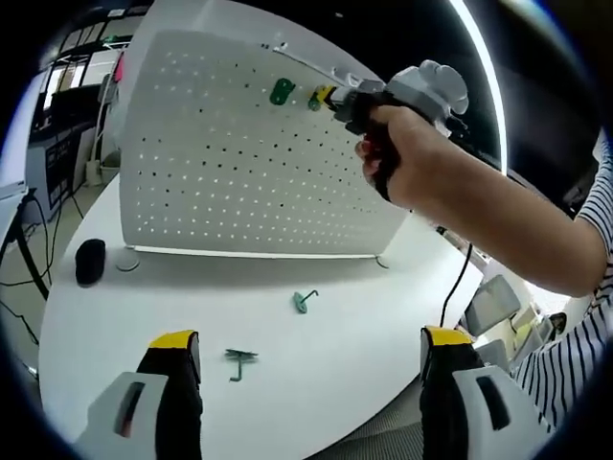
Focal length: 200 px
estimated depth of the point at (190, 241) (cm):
33
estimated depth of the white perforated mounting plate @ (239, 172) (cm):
30
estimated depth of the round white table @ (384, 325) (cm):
39
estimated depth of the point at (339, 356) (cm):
29
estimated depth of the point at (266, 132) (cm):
28
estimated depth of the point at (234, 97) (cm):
22
